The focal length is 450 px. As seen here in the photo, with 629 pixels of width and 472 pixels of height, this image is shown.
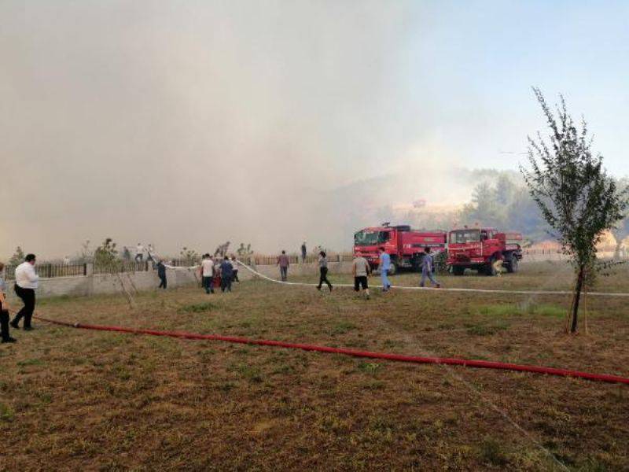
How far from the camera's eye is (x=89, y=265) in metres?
19.0

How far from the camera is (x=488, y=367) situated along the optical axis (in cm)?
641

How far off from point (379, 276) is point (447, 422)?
73.5 feet

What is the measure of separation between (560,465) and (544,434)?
65 centimetres

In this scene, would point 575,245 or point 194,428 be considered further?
point 575,245

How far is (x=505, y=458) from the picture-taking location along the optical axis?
3.76 meters

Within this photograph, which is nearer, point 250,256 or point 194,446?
point 194,446

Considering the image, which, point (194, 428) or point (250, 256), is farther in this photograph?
point (250, 256)

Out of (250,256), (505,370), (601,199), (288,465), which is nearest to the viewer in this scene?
(288,465)

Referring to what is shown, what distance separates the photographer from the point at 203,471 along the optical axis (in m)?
3.71

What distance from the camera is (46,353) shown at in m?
8.16

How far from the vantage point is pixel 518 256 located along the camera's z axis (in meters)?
27.2

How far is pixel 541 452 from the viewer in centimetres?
386

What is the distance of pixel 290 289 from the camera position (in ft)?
63.1

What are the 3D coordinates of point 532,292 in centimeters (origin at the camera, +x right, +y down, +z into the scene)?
(754, 194, 1571)

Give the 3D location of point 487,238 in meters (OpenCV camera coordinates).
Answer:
(9.27, 0.15, 24.42)

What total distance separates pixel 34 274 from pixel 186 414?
24.2 ft

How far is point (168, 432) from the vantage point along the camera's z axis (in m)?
4.52

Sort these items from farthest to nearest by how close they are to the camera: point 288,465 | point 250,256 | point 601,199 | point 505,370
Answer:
point 250,256 > point 601,199 > point 505,370 > point 288,465

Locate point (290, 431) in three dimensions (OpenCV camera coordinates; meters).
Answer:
(-0.24, 1.92, 4.46)

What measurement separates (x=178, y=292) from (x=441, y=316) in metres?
12.6

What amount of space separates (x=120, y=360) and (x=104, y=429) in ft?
9.87

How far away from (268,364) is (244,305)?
7.45 meters
